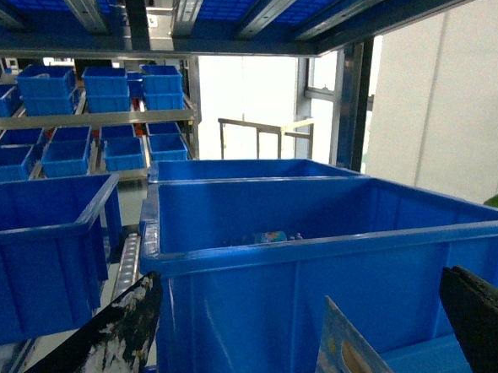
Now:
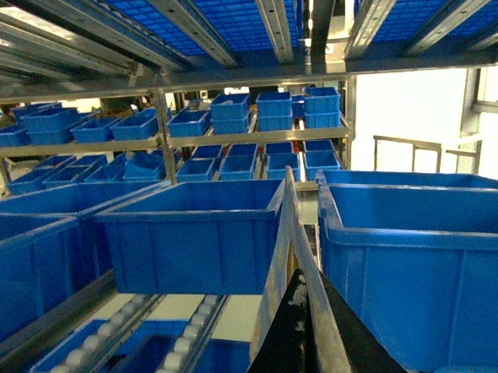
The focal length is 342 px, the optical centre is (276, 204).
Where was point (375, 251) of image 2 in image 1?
[200, 278]
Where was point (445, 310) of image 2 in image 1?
[283, 325]
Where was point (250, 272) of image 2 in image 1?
[63, 304]
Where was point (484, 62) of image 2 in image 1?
[309, 52]
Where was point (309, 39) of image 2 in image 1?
[124, 6]
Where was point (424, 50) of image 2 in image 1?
[254, 34]
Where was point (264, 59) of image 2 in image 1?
[64, 24]
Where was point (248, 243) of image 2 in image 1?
[55, 268]
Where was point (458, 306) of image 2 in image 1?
[296, 319]
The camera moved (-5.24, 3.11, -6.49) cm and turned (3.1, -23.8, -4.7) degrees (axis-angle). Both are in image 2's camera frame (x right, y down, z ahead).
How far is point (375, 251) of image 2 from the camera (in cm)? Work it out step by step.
Same point in image 1: (200, 278)
Lens distortion: small
With the camera's turn undone = (200, 278) rotated by (-3.1, 23.8, 4.7) degrees = (337, 297)
Parallax in y = 297 - 251 = 46 px
Pixels from centre = 297 - 204 = 93 px
Depth = (focal length · move down - pixels from centre · move ahead) / parallax = (342 · 3.11 - 93 · (-6.49)) / 46 = (1063.62 - (-603.57)) / 46 = 1667.19 / 46 = 36.2 cm
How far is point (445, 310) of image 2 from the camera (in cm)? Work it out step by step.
Same point in image 1: (283, 325)
Lens distortion: small
With the camera's turn undone = (283, 325) rotated by (-3.1, 23.8, 4.7) degrees = (424, 366)
Parallax in y = 366 - 310 = 56 px
Pixels from centre = 366 - 204 = 162 px
Depth = (focal length · move down - pixels from centre · move ahead) / parallax = (342 · 3.11 - 162 · (-6.49)) / 56 = (1063.62 - (-1051.38)) / 56 = 2115 / 56 = 37.8 cm
